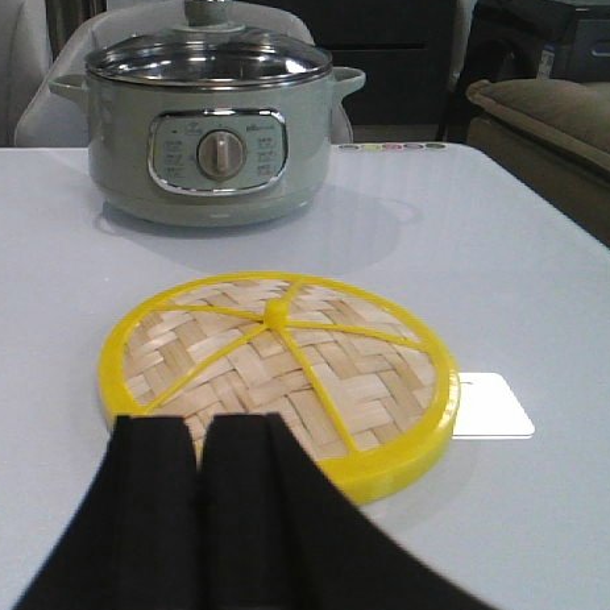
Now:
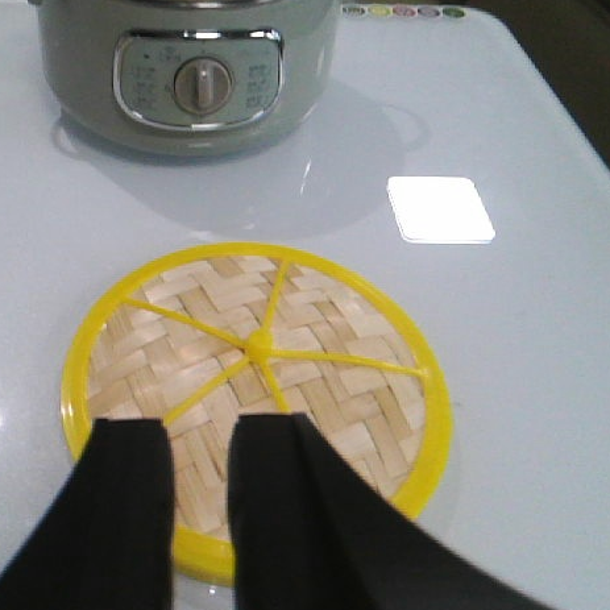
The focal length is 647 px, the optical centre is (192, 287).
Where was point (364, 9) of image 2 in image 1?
[357, 146]
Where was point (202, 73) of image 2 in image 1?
[220, 142]
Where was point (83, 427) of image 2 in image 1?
[118, 389]
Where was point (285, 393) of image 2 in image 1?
[301, 349]
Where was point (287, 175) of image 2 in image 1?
[298, 241]
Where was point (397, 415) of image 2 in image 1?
[408, 372]
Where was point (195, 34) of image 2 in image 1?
[213, 112]
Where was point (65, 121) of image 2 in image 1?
[106, 212]
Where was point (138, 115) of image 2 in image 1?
[168, 183]
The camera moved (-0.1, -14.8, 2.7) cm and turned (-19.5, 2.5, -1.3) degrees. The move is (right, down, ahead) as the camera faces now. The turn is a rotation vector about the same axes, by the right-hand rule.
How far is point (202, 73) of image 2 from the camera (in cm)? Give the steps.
Match in image 1: (220, 142)
Lens distortion: small
Without the rotation = (220, 142) rotated by (19.5, -2.5, 1.3) degrees = (200, -119)
Disparity in y = -119 - 73 = -192 px
Pixels from centre = -119 - 287 = -406 px
Depth = (focal length * move down - pixels from centre * move ahead) / disparity = (647 * (-14.8) - (-406) * 2.7) / (-192) = (-9575.6 - (-1096.2)) / (-192) = -8479.4 / (-192) = 44.2 cm
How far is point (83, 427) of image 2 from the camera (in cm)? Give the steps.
Match in image 1: (118, 389)
Lens distortion: small
Without the rotation = (118, 389) rotated by (19.5, -2.5, 1.3) degrees = (89, 164)
Disparity in y = 164 - 427 = -263 px
Pixels from centre = 164 - 287 = -123 px
Depth = (focal length * move down - pixels from centre * move ahead) / disparity = (647 * (-14.8) - (-123) * 2.7) / (-263) = (-9575.6 - (-332.1)) / (-263) = -9243.5 / (-263) = 35.1 cm
